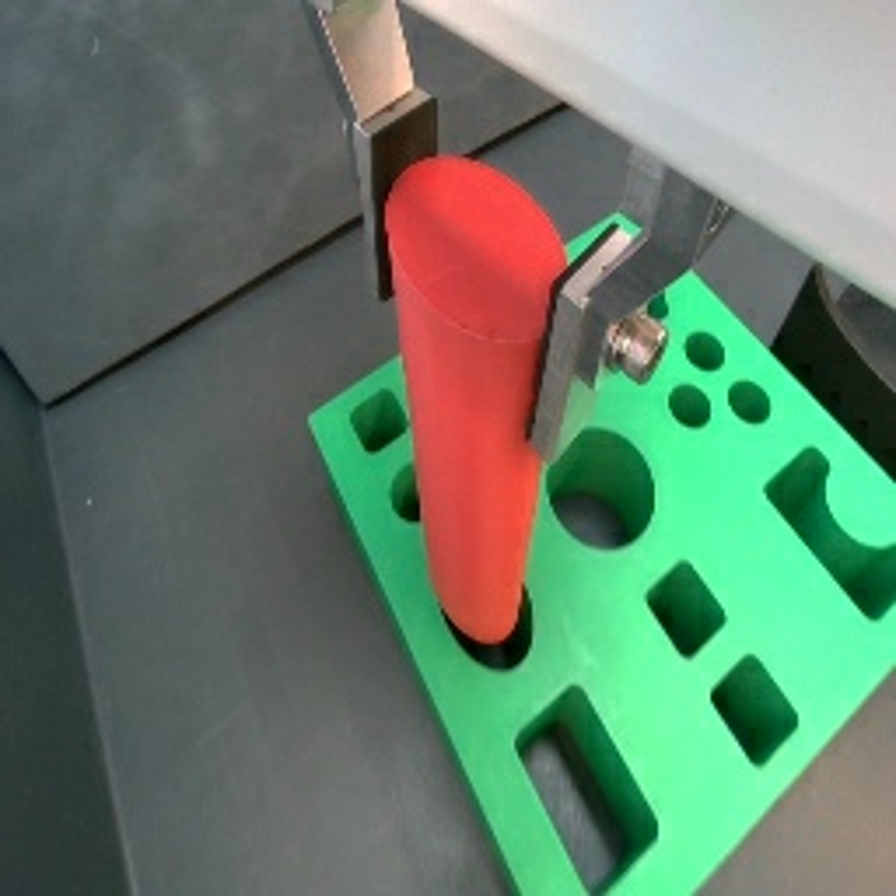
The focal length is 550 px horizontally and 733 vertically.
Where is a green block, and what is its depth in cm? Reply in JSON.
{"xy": [687, 673], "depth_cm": 23.0}
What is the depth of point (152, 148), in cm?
36.7
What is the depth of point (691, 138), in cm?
6.6
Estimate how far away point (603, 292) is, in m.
0.104
